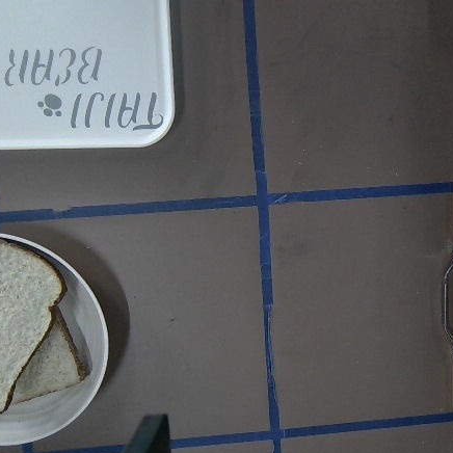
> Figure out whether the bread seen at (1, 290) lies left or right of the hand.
left
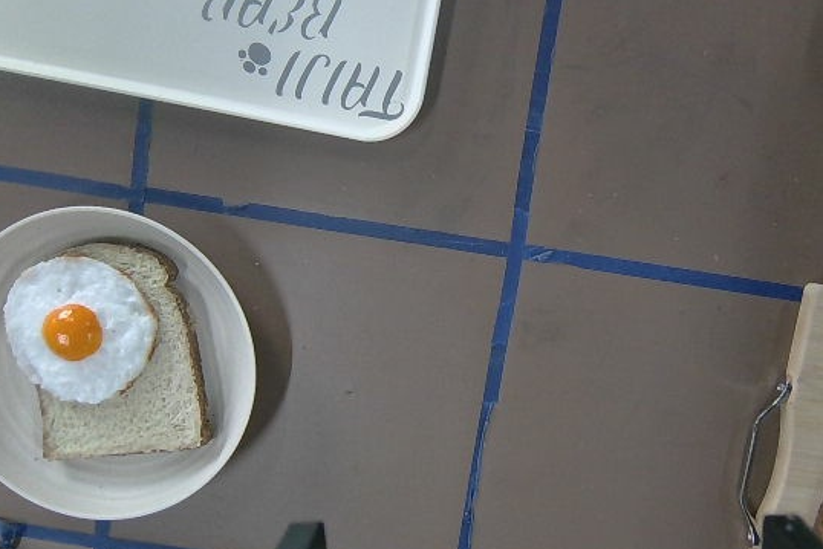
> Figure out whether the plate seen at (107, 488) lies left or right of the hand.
left
